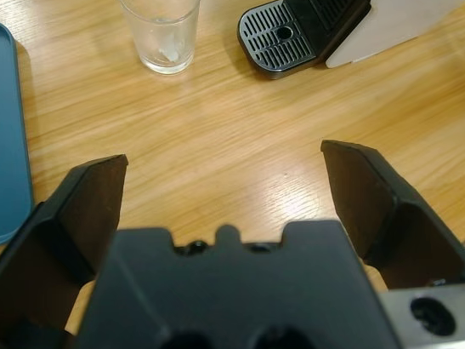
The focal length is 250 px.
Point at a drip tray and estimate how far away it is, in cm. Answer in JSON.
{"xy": [272, 38], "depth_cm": 29.0}
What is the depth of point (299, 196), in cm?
29.1
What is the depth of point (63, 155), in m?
0.261
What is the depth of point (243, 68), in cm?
30.7
